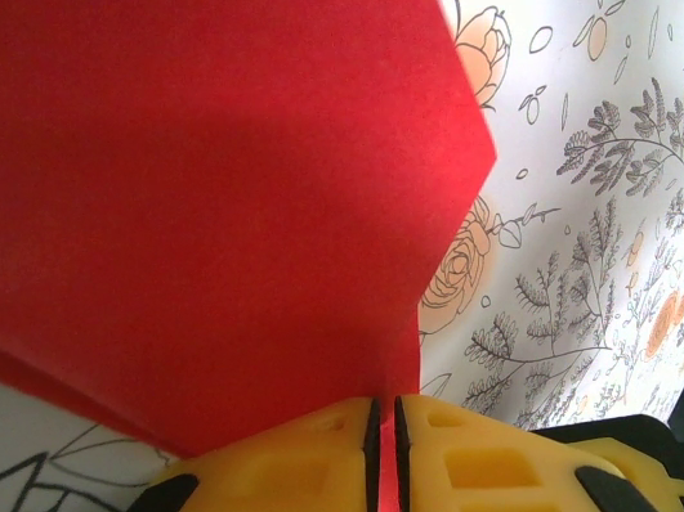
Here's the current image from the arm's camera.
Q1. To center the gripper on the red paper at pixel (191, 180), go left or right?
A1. Left.

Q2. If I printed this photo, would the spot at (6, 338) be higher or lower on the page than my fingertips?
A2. Higher.

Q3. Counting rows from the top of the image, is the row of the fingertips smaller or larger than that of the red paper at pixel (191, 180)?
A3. Larger.

